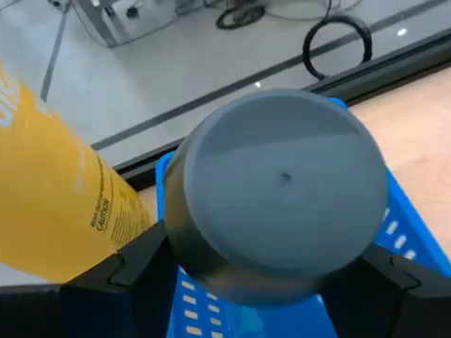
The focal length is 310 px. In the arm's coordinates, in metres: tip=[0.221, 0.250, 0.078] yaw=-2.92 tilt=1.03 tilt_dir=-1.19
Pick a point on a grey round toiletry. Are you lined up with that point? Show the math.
Grey round toiletry: pixel (284, 188)
Spot straight below the gripper: (242, 225)
Offset right in the image: about 0.016 m
Offset up in the image: about -0.016 m (measured in the arm's xy plane; from this camera angle, the point appears above the landing spot)
Image right, in the arm's axes = (cos(yaw), sin(yaw)) = (cos(-2.92), sin(-2.92)) = (-0.976, -0.220)
Image up, in the arm's axes = (-sin(yaw), cos(yaw)) = (0.220, -0.976)
Move = offset right * image right + offset up * image up = 0.016 * (-0.976, -0.220) + (-0.016) * (0.220, -0.976) = (-0.019, 0.012) m
Target = tip + move = (0.221, 0.250) + (-0.019, 0.012) = (0.202, 0.262) m
Length of the move = sqrt((-0.019)^2 + 0.012^2) = 0.022 m
Lined up (within 0.02 m)? 0.022 >= 0.02, so no
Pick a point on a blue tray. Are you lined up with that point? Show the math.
Blue tray: pixel (410, 244)
Spot straight below the gripper: (242, 225)
Offset right in the image: about 0.065 m
Offset up in the image: about 0.003 m
Image right, in the arm's axes = (cos(yaw), sin(yaw)) = (cos(-2.92), sin(-2.92)) = (-0.976, -0.220)
Image up, in the arm's axes = (-sin(yaw), cos(yaw)) = (0.220, -0.976)
Move = offset right * image right + offset up * image up = 0.065 * (-0.976, -0.220) + 0.003 * (0.220, -0.976) = (-0.063, -0.017) m
Target = tip + move = (0.221, 0.250) + (-0.063, -0.017) = (0.158, 0.233) m
Length of the move = sqrt((-0.063)^2 + (-0.017)^2) = 0.065 m
Lined up (within 0.02 m)? 0.065 >= 0.02, so no
